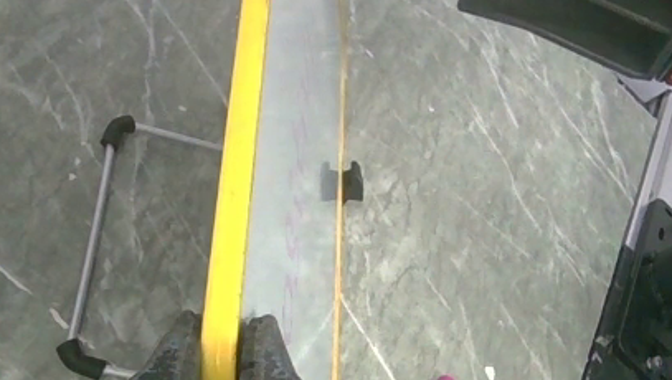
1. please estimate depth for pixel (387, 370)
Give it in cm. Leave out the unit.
44.8
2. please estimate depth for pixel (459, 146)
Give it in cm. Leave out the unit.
59.2
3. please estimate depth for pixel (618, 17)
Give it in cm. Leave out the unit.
28.4
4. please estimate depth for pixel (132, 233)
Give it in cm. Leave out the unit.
39.0
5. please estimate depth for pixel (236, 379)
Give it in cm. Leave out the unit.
10.3
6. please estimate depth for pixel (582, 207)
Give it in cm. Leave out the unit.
64.7
